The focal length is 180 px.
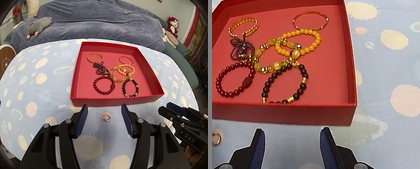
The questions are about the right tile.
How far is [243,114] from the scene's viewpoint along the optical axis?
18.5 cm

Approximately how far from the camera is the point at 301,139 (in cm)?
19.0

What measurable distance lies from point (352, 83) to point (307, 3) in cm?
21.6

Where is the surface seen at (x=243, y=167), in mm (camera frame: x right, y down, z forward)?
(-34, 41, 76)

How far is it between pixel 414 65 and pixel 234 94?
25.3cm

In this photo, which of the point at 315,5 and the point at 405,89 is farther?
the point at 315,5

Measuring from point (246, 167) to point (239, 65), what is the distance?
0.210 metres

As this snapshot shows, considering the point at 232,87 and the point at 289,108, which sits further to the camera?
the point at 232,87

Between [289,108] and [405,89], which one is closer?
[289,108]

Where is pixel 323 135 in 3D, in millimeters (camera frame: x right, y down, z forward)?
(5, 33, 115)

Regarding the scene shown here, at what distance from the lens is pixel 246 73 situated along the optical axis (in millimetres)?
249

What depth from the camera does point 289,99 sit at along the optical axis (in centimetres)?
21.2

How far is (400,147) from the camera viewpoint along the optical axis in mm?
173

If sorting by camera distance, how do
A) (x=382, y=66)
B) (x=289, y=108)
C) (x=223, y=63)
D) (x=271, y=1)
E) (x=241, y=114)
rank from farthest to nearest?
(x=271, y=1), (x=223, y=63), (x=382, y=66), (x=241, y=114), (x=289, y=108)

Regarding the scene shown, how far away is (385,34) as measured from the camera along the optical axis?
0.270m

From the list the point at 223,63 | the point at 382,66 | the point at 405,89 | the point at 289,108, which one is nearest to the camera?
the point at 289,108

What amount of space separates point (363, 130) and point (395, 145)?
4.0cm

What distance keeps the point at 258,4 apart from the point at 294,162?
0.969 feet

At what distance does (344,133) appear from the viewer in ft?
0.621

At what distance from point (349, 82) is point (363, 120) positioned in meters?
0.045

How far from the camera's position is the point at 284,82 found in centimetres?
23.3

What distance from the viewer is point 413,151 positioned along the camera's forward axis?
6.63 inches

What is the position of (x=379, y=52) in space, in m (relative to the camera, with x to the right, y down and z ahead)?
(0.093, -0.046, 0.250)
